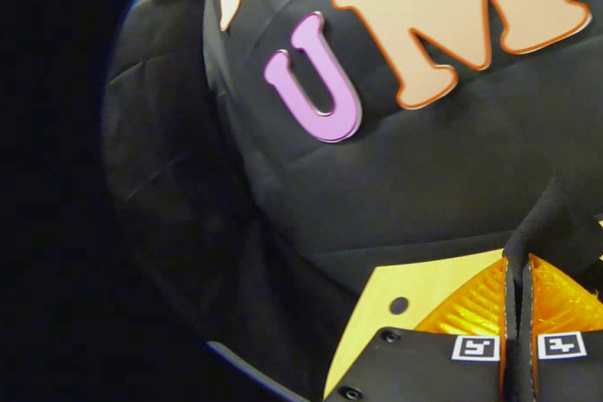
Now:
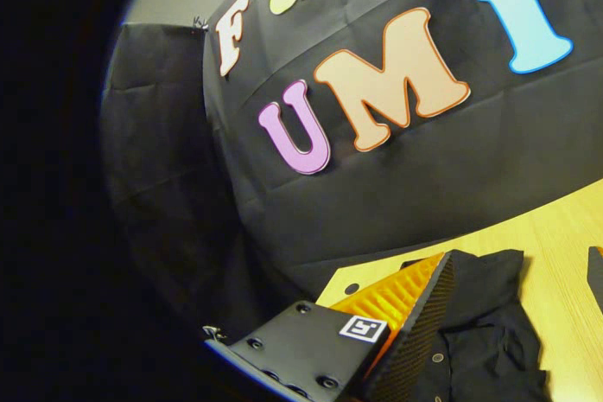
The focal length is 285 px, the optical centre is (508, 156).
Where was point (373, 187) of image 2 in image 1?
[429, 159]
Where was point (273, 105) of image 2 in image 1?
[280, 54]
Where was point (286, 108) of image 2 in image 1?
[297, 55]
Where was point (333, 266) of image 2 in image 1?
[370, 261]
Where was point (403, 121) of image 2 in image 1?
[478, 60]
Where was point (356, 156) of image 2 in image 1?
[401, 116]
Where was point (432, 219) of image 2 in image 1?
[515, 203]
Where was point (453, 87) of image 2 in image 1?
[565, 9]
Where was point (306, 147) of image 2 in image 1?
[327, 106]
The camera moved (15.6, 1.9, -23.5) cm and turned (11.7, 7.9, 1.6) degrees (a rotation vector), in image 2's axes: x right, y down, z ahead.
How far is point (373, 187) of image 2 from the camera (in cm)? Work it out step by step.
Same point in image 1: (429, 159)
Lens distortion: too large to triangulate
Estimated depth: about 72.4 cm
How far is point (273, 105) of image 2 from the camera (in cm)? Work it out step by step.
Same point in image 1: (280, 54)
Lens distortion: too large to triangulate
Estimated depth: about 63.1 cm
